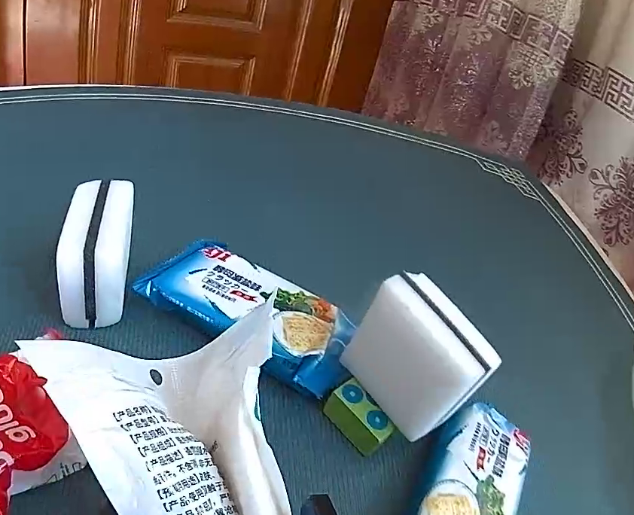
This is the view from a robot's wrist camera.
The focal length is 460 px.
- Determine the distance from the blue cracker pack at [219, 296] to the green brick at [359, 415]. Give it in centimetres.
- They're about 7.9 cm apart.
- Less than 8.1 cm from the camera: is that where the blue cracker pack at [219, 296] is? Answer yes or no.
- No
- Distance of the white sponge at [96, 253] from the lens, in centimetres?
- Maybe 16.9 cm.
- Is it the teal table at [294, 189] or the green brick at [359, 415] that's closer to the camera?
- The green brick is in front.
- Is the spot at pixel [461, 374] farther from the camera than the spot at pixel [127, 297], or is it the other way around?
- The farther one is the spot at pixel [127, 297].
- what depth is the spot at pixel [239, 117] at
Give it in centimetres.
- I'd estimate 42.6 cm.
